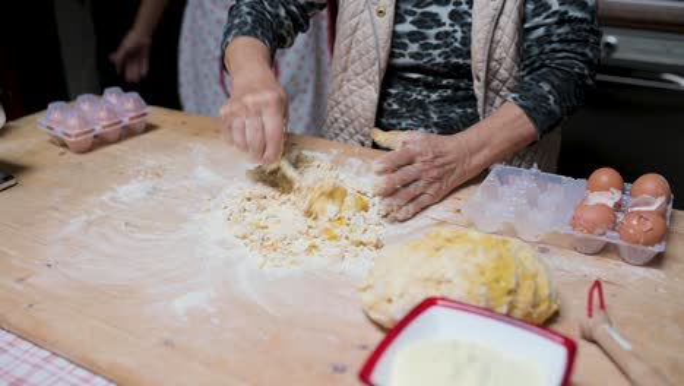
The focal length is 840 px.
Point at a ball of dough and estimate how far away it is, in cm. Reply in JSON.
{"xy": [459, 277], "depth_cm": 79.1}
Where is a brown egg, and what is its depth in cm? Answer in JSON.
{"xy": [643, 228], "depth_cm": 88.1}
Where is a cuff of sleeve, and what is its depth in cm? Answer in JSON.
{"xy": [246, 32], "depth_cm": 119.0}
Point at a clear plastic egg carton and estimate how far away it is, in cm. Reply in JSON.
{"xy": [545, 211], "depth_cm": 95.6}
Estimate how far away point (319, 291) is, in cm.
86.4
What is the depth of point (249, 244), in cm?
94.3
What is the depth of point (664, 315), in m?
0.825
